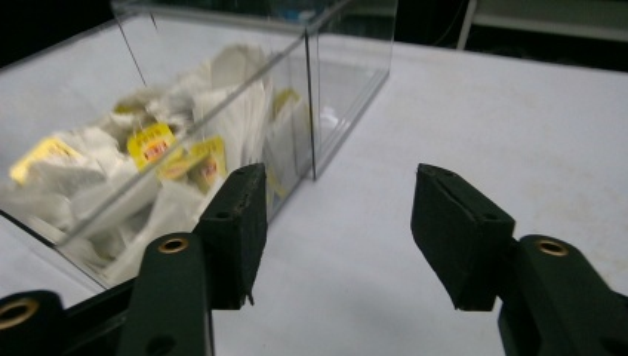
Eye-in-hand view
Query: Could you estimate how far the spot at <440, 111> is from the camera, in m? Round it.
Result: 0.30 m
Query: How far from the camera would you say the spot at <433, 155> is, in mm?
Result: 260 mm
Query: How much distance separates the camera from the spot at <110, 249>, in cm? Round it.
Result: 15 cm
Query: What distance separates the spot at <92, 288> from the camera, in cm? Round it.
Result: 19 cm
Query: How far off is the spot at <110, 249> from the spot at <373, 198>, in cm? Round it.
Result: 16 cm
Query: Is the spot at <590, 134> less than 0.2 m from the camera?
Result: no
